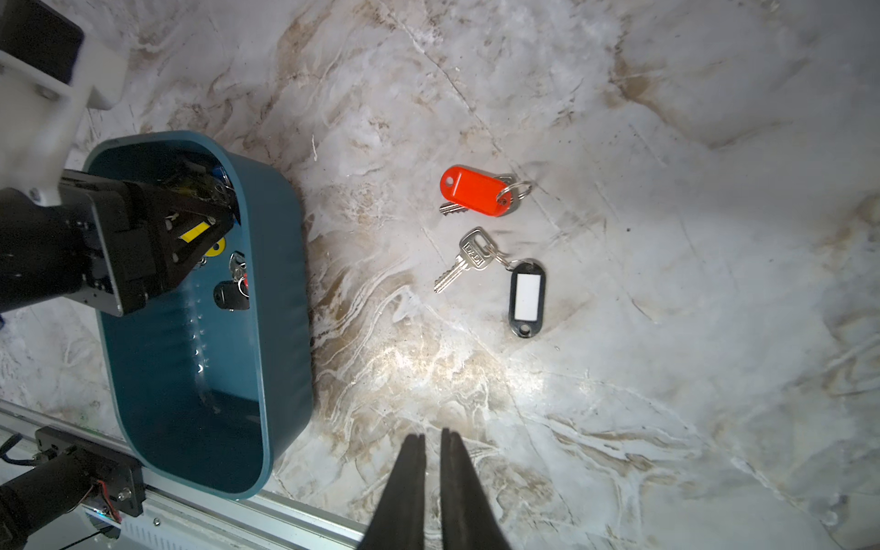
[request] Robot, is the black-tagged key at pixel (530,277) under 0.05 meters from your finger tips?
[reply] No.
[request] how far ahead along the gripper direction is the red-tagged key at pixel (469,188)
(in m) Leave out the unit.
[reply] 0.144
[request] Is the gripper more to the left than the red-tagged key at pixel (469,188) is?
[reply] Yes.
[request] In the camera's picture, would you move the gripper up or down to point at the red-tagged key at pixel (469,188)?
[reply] up
